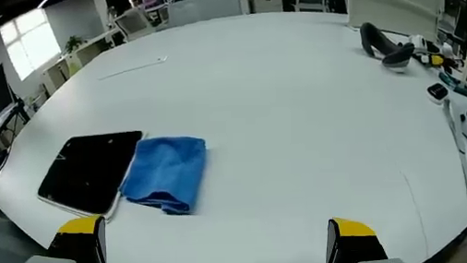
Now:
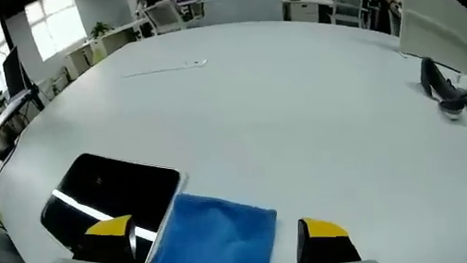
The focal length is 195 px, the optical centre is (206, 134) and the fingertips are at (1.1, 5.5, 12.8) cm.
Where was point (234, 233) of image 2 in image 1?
[177, 158]
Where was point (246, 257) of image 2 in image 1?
[184, 172]
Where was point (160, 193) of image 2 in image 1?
[127, 150]
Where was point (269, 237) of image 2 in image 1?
[200, 157]
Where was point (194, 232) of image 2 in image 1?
[149, 163]
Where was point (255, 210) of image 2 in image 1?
[189, 139]
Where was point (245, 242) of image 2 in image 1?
[184, 162]
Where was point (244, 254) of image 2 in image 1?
[182, 170]
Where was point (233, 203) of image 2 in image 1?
[175, 137]
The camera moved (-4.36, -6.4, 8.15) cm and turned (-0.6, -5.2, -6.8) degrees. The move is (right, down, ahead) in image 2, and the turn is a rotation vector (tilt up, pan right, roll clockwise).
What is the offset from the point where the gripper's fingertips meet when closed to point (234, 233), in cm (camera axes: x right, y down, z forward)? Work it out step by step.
In image 1: (177, 158)
Lens distortion: too large to triangulate
Depth ≈ 15.3 cm
Right of the camera ≈ 2.5 cm
Down from the camera ≈ 8.7 cm
From the fingertips = (right, down, depth) - fingertips = (2.5, 8.7, 15.3) - (1.1, 5.5, 12.8) = (1.4, 3.2, 2.5) cm
If I closed now, would that point be between the fingertips? no
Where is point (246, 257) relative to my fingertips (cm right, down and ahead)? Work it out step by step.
In image 1: (184, 172)
Lens distortion: too large to triangulate
Depth ≈ 13.8 cm
Right of the camera ≈ 3.4 cm
Down from the camera ≈ 10.4 cm
From the fingertips = (right, down, depth) - fingertips = (3.4, 10.4, 13.8) - (1.1, 5.5, 12.8) = (2.3, 4.9, 1.0) cm
If I closed now, would that point be between the fingertips? no
